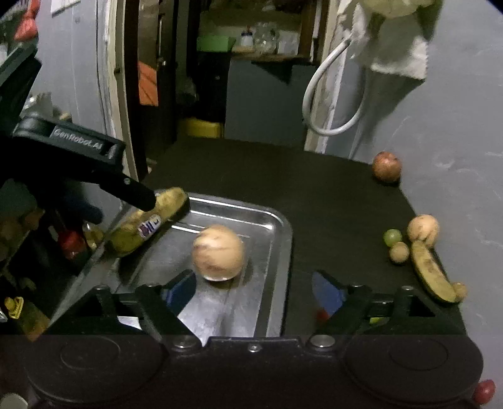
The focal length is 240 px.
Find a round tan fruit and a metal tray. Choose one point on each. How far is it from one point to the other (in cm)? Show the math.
Round tan fruit: pixel (218, 251), depth ~ 19.9 cm
Metal tray: pixel (276, 239), depth ~ 27.3 cm
Offset across the image ~ 5.6 cm
Depth offset = 27.3 - 19.9 = 7.4 cm
Straight-line distance = sqrt(offset across the image**2 + depth offset**2) = sqrt(5.6**2 + 7.4**2) = 9.3 cm
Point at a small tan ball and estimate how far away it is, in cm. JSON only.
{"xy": [399, 252], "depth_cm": 25.4}
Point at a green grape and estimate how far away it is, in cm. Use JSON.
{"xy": [393, 237], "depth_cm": 27.8}
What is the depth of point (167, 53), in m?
1.112
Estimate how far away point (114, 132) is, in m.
0.744
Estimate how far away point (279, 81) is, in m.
0.933
